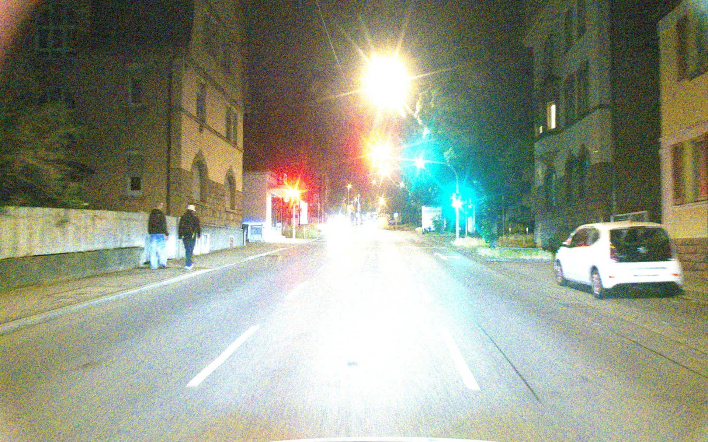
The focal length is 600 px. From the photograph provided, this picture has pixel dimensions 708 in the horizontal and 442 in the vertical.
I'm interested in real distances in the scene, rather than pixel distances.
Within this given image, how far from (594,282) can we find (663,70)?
24.8ft

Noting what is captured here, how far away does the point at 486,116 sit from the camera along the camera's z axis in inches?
1033

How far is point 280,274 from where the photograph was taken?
55.3 feet

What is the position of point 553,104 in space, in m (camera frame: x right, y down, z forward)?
(8.77, -4.90, 26.93)

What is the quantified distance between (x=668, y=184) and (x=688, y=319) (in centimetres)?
816

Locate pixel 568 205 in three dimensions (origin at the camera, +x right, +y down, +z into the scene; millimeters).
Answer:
(8852, -467, 25237)

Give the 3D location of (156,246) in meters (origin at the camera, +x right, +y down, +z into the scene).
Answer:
(-5.62, 0.76, 16.49)

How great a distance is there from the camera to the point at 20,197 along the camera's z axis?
11.7 meters

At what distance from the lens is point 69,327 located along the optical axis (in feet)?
28.3

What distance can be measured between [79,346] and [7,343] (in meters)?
0.98

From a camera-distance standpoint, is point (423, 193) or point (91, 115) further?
point (423, 193)

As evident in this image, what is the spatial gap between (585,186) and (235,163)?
623 inches

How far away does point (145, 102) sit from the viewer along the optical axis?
21.4 metres

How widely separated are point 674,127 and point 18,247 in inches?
632

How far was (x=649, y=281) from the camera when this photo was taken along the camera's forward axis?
456 inches

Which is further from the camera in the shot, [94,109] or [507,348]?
[94,109]

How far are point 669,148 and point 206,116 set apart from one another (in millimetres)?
16752

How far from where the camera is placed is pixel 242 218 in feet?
98.8

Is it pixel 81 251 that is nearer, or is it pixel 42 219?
pixel 42 219

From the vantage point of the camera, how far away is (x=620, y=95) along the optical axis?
70.8 ft

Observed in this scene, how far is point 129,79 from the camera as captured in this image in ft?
70.4

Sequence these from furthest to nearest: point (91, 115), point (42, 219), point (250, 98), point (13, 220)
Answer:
point (250, 98) > point (91, 115) > point (42, 219) > point (13, 220)

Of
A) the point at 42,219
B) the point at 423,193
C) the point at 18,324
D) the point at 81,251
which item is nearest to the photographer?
the point at 18,324
